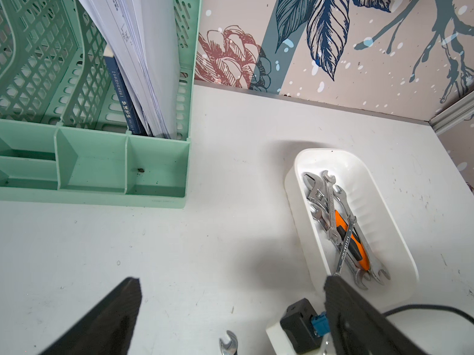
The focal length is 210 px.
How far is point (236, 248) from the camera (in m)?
0.33
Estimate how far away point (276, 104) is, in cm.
52.3
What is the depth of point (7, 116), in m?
0.28
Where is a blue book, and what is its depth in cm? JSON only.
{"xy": [134, 123], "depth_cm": 27.6}
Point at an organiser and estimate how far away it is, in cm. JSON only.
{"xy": [41, 142], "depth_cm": 28.0}
